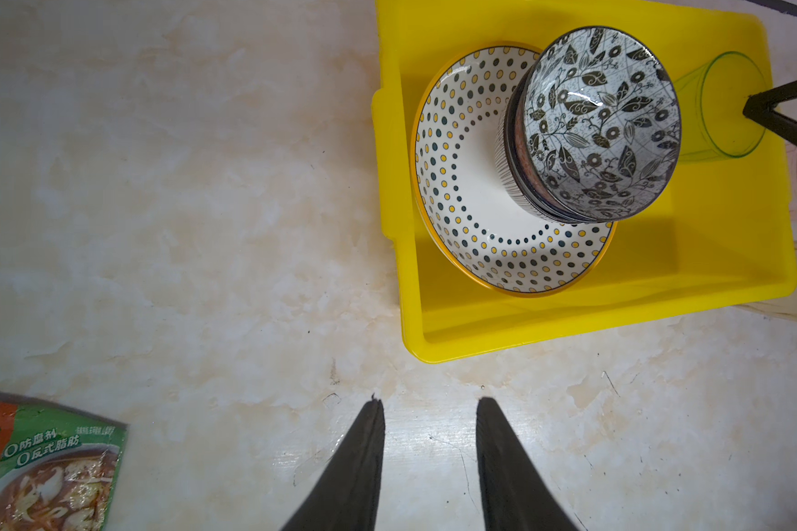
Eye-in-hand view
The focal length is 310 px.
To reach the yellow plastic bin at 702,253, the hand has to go right.
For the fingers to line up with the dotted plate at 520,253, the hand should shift eighty-nine millimetres right.
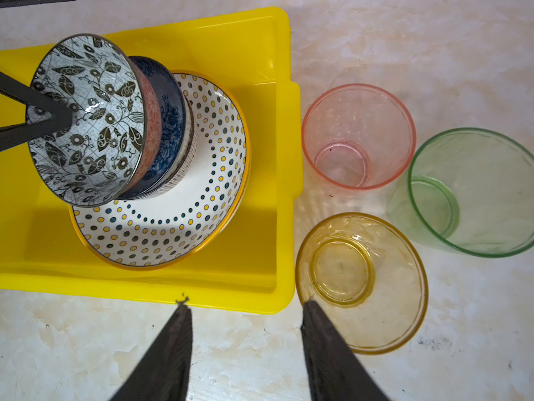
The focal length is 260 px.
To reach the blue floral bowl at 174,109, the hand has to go left.
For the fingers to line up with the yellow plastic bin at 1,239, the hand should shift two hundred ninety-three millimetres left.
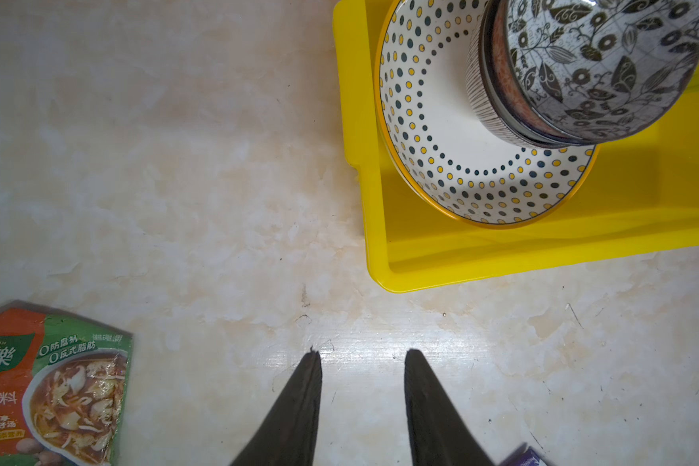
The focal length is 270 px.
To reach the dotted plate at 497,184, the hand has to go right.
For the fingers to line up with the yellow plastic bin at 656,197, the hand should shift three hundred thirty-five millimetres right.
